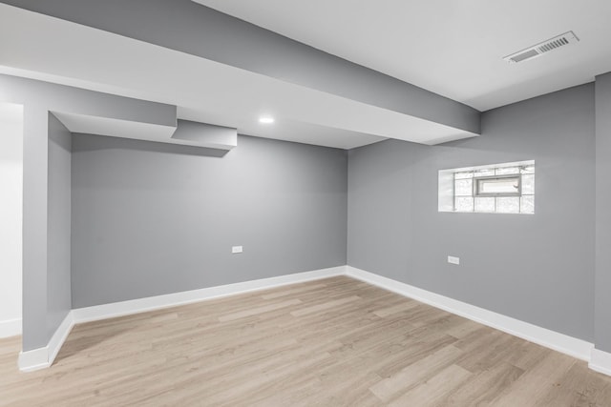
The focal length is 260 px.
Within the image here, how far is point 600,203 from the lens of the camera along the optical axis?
7.32 ft

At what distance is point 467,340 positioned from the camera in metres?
2.70

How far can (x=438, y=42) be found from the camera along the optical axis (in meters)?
1.81

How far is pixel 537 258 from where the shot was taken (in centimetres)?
270

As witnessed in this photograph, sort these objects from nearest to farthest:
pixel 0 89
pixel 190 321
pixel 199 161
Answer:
1. pixel 0 89
2. pixel 190 321
3. pixel 199 161

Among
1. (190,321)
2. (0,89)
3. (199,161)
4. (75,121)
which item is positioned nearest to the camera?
(0,89)

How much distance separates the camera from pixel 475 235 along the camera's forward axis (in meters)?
3.21

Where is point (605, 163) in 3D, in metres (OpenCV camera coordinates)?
(2.50, -0.33, 2.20)

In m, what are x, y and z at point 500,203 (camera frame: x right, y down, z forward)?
(2.35, 0.00, 3.17)

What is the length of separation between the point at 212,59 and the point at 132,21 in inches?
15.6

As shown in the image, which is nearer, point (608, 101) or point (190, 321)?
point (608, 101)

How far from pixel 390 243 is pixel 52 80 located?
4.45 metres

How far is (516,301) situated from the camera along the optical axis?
9.32 ft

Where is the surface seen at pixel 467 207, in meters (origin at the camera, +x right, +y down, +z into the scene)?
(2.16, 0.05, 3.52)

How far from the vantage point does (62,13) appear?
1.19 meters

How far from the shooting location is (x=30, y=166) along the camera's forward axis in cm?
215

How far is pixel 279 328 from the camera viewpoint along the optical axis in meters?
2.94

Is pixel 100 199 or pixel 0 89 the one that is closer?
pixel 0 89

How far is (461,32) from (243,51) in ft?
4.59

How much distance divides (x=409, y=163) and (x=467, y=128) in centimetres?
112

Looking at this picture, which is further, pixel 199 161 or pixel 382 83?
pixel 199 161

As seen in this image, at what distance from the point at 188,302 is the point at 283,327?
153 centimetres

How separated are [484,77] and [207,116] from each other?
2.90m
